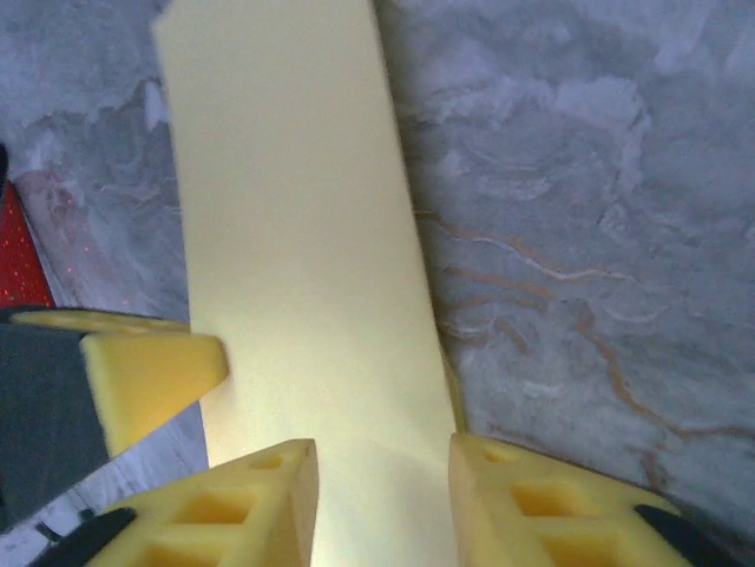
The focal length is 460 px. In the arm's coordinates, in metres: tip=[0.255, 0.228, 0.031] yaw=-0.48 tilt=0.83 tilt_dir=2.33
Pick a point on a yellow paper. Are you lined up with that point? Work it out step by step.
Yellow paper: pixel (308, 282)
Going straight down, the gripper lands at: (422, 436)
Error right in the image ≈ -0.039 m
Error up in the image ≈ 0.030 m
Image right, in the arm's axes = (cos(yaw), sin(yaw)) = (cos(-0.48), sin(-0.48)) = (0.887, -0.462)
Image up, in the arm's axes = (-sin(yaw), cos(yaw)) = (0.462, 0.887)
Move = error right × image right + error up × image up = -0.039 × (0.887, -0.462) + 0.030 × (0.462, 0.887) = (-0.021, 0.045) m
New position = tip + move = (0.255, 0.228) + (-0.021, 0.045) = (0.234, 0.273) m
Length of the move = √((-0.021)² + 0.045²) = 0.050 m
Lined up (within 0.02 m)? 0.050 ≥ 0.02, so no
